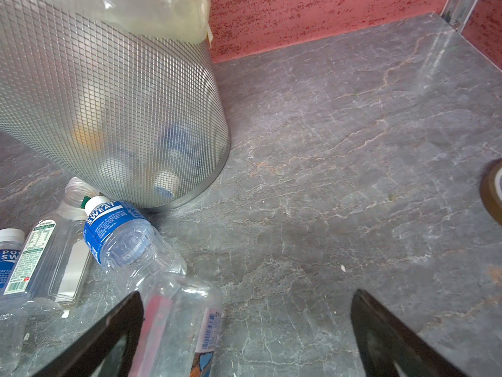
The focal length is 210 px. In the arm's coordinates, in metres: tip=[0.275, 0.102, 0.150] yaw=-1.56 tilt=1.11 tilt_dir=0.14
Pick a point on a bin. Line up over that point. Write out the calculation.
Bin: pixel (92, 95)
Going straight down, the gripper lands at: (278, 326)
Offset right in the picture ≈ -0.110 m
Offset up in the picture ≈ 0.134 m
Picture right, in the arm's axes = (cos(yaw), sin(yaw)) = (cos(-1.56), sin(-1.56)) = (0.011, -1.000)
Picture up, in the arm's axes = (-sin(yaw), cos(yaw)) = (1.000, 0.011)
Move = offset right × picture right + offset up × picture up = -0.110 × (0.011, -1.000) + 0.134 × (1.000, 0.011) = (0.133, 0.111) m
Target = tip + move = (0.275, 0.102) + (0.133, 0.111) = (0.408, 0.213) m
Distance to move = √(0.133² + 0.111²) = 0.173 m
Lined up before moving (within 0.02 m)? 0.173 ≥ 0.02, so no
